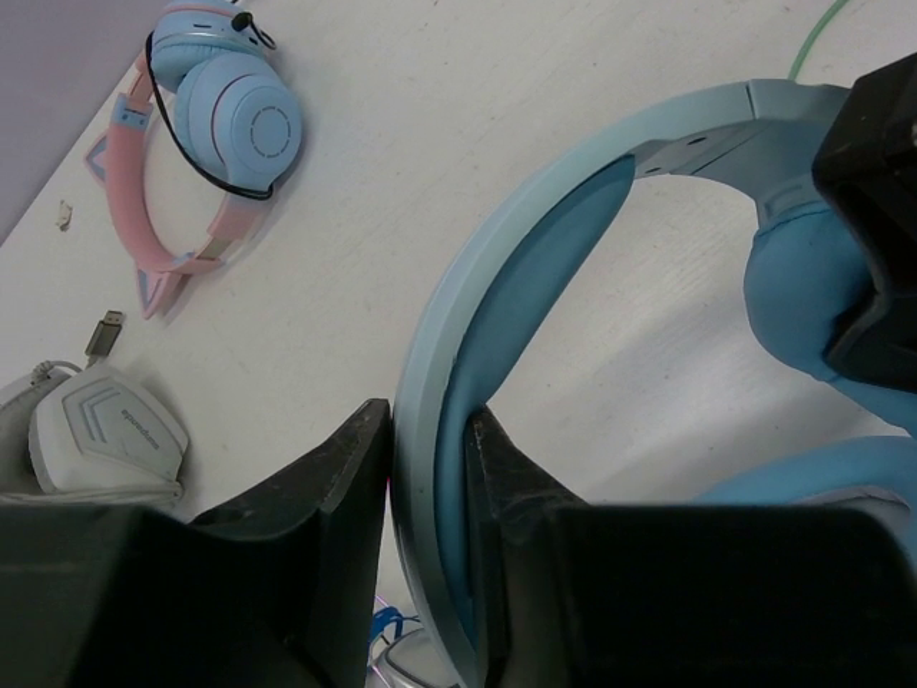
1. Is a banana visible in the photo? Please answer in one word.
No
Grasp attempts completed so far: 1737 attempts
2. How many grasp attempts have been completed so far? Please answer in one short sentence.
A total of 1737 grasp attempts have been completed.
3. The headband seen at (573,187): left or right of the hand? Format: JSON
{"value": "right"}
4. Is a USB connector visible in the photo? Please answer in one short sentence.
Yes, a USB connector is visible on the left side.
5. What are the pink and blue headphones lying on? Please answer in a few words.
On a pale, whitish surface
